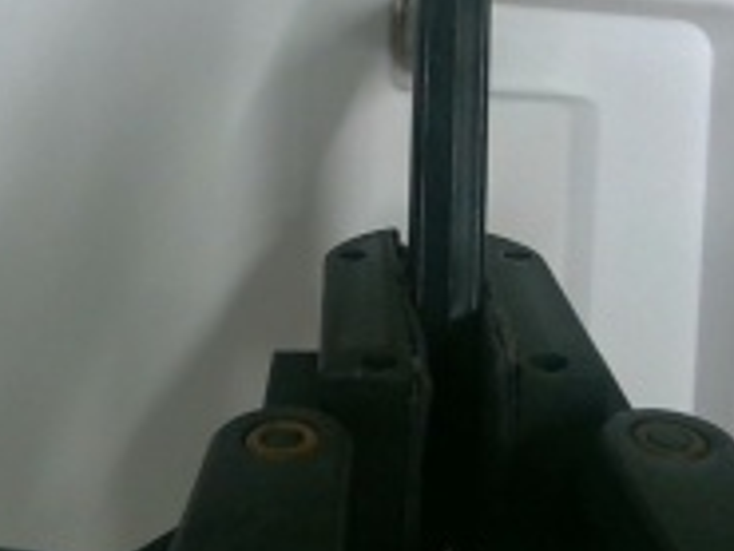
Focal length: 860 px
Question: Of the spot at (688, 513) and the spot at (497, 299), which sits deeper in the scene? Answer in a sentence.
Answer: Between the spot at (688, 513) and the spot at (497, 299), the greater distance from the camera belongs to the spot at (497, 299).

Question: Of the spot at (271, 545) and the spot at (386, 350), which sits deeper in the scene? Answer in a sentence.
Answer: Between the spot at (271, 545) and the spot at (386, 350), the greater distance from the camera belongs to the spot at (386, 350).

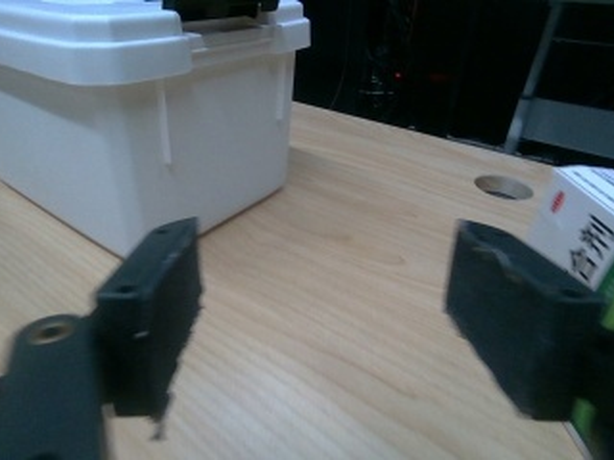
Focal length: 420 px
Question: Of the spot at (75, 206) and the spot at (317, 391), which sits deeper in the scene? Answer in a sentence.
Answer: Between the spot at (75, 206) and the spot at (317, 391), the greater distance from the camera belongs to the spot at (75, 206).

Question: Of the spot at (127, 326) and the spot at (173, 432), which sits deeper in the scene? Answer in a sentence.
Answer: Between the spot at (127, 326) and the spot at (173, 432), the greater distance from the camera belongs to the spot at (173, 432).

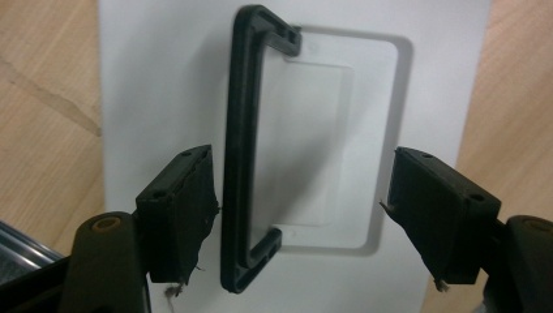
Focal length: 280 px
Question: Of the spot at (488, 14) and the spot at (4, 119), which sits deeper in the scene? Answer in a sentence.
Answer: Between the spot at (488, 14) and the spot at (4, 119), the greater distance from the camera belongs to the spot at (4, 119).

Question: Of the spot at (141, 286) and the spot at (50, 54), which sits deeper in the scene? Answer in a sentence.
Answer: Between the spot at (141, 286) and the spot at (50, 54), the greater distance from the camera belongs to the spot at (50, 54).

